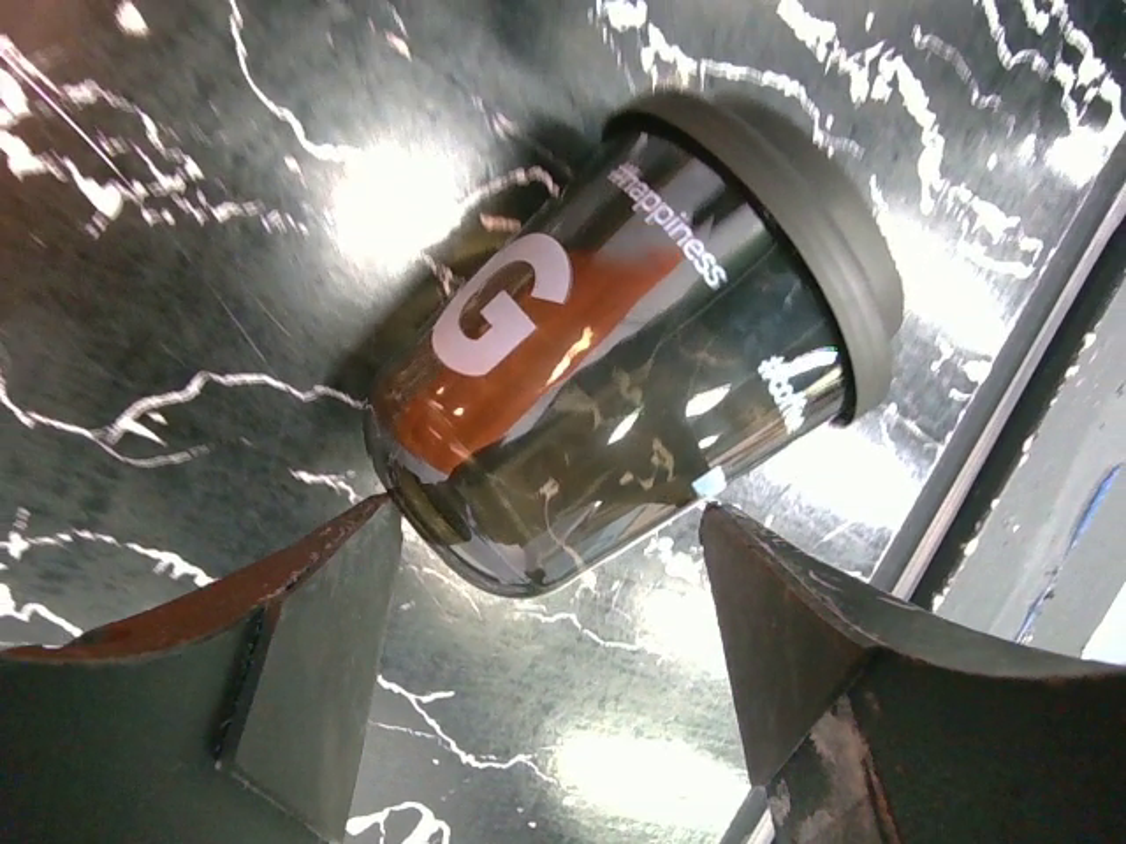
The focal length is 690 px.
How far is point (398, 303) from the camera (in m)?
0.178
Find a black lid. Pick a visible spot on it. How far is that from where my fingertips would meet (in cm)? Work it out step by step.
Where the fingertips would meet: at (556, 517), depth ~ 14.9 cm
Black lid: at (818, 210), depth ~ 12.3 cm
Forward = object depth - fingertip depth = 12.3 - 14.9 = -2.6 cm
Right of the fingertips ~ 4.8 cm
Down from the fingertips ~ -5.9 cm
Total distance = sqrt(forward**2 + right**2 + down**2) = sqrt((-2.6)**2 + 4.8**2 + (-5.9)**2) = 8.0 cm
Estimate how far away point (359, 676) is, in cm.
11.7
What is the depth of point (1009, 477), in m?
0.291
